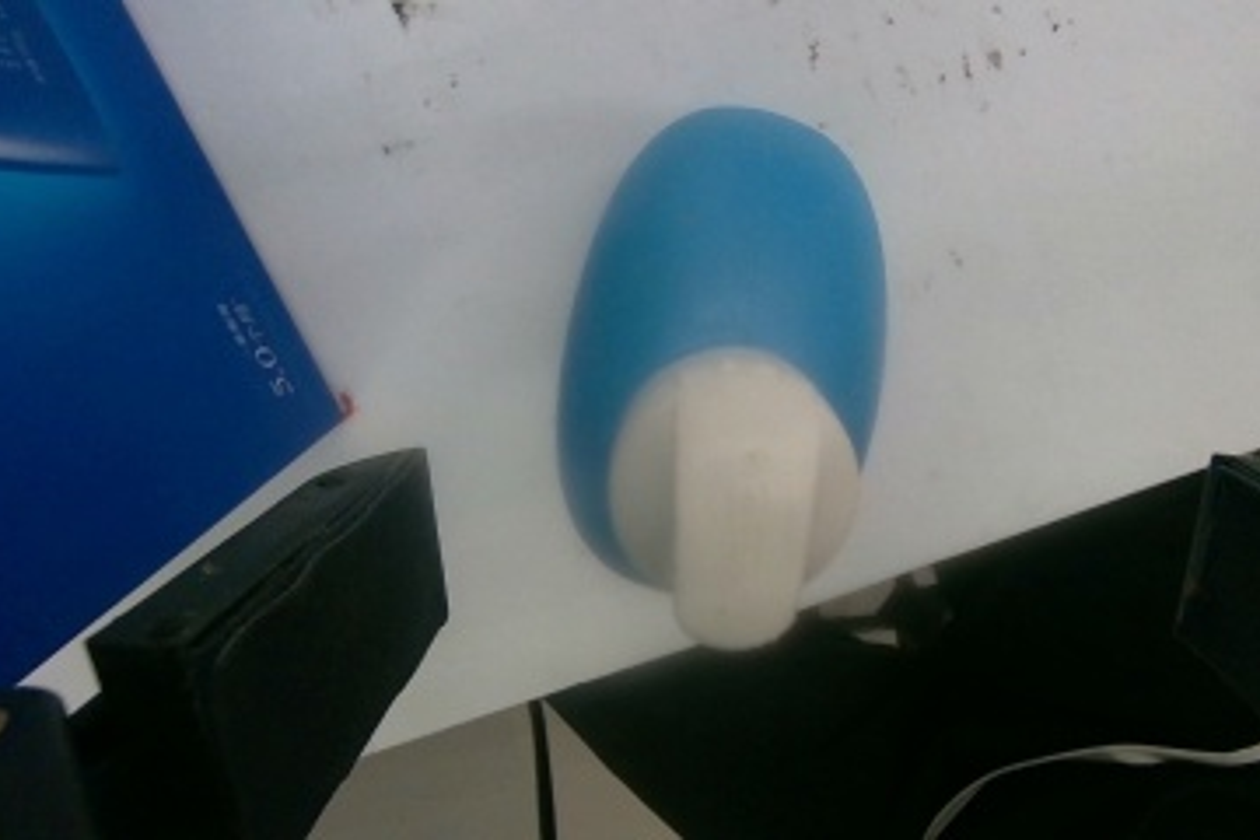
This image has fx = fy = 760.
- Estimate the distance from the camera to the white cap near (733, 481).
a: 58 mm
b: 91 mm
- b: 91 mm
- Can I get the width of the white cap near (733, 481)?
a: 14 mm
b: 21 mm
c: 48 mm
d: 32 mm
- d: 32 mm
